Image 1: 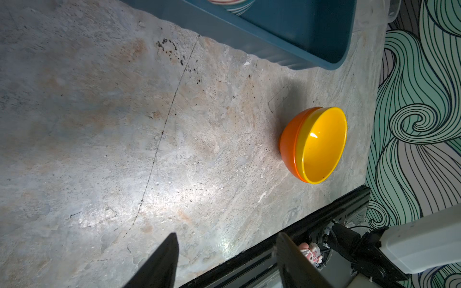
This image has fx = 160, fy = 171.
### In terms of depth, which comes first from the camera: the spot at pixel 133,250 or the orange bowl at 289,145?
The spot at pixel 133,250

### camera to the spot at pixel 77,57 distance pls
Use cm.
~14 cm

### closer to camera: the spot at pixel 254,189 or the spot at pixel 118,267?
The spot at pixel 118,267

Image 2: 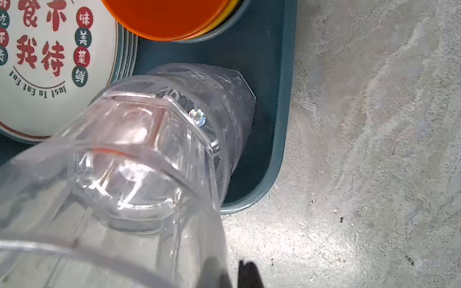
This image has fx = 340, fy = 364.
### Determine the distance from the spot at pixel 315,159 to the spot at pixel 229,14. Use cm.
~14 cm

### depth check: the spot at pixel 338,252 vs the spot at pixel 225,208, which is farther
The spot at pixel 338,252

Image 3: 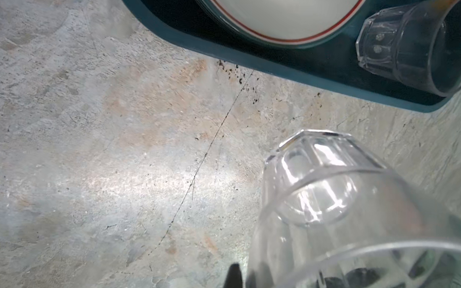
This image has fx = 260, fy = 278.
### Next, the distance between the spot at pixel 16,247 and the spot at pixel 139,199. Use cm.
~10 cm

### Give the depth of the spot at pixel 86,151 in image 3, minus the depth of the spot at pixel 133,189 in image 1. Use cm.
5 cm

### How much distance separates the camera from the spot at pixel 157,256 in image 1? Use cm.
~7 cm

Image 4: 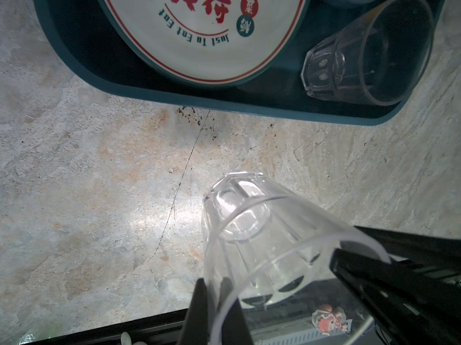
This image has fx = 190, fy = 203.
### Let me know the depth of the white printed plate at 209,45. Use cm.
~19 cm

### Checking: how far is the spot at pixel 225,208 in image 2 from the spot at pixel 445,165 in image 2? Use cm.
~17 cm

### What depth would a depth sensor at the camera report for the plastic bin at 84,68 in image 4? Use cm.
~13 cm

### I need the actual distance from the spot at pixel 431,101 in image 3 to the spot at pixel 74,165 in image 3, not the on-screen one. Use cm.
~35 cm

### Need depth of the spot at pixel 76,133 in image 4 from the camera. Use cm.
~20 cm

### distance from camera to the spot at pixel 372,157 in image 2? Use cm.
~29 cm

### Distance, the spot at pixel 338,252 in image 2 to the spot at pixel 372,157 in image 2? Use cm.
~8 cm

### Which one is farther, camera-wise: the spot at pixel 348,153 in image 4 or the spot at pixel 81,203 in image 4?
The spot at pixel 348,153 in image 4

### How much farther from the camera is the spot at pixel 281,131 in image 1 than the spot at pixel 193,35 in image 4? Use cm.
10 cm

